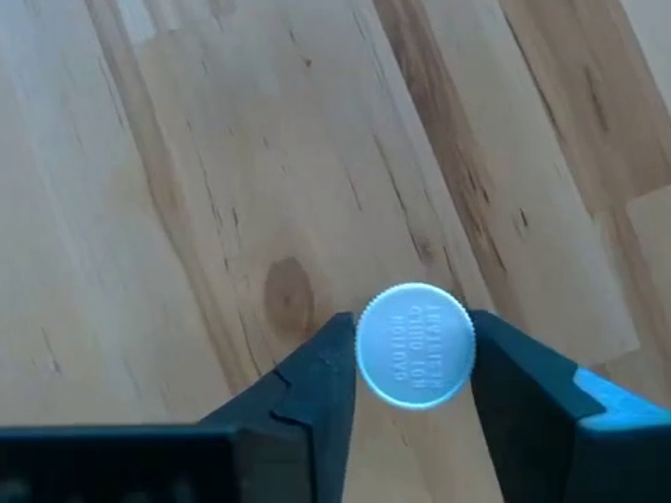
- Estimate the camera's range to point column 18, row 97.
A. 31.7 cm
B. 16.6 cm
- B
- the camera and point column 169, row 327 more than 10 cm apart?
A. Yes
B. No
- A
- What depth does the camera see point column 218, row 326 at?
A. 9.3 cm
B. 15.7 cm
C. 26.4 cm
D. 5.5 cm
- B
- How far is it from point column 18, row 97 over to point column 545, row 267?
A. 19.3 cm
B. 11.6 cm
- A
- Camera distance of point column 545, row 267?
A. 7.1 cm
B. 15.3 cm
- B
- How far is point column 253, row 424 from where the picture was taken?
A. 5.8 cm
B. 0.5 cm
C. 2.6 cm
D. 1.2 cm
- A
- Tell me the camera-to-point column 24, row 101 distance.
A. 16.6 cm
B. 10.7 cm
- A
